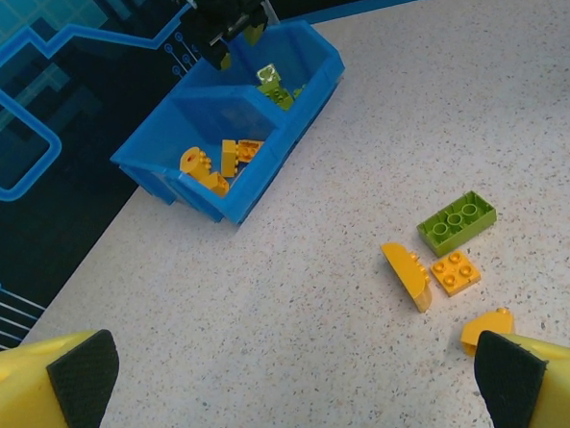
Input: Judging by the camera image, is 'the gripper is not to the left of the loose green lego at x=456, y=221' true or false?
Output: False.
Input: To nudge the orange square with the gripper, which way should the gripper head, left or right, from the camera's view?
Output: Right.
